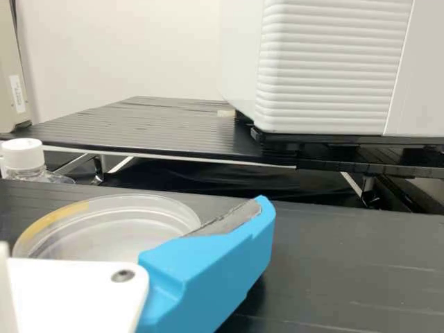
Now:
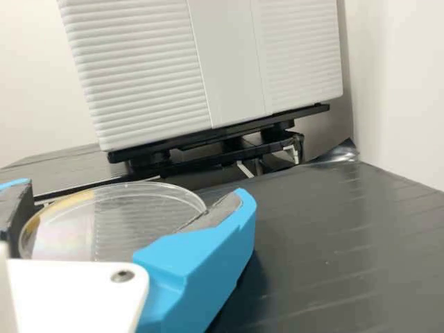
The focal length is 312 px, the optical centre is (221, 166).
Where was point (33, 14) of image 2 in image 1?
out of view
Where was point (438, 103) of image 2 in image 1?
out of view
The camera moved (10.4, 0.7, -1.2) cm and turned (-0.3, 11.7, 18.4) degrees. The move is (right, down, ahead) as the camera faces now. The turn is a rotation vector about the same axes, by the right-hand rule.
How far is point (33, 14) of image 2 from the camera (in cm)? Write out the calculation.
Same point in image 1: out of view, so can't triangulate
Depth by eye ≈ 68.6 cm
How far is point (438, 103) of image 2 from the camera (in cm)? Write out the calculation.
Same point in image 1: out of view, so can't triangulate
Depth by eye ≈ 27.8 cm
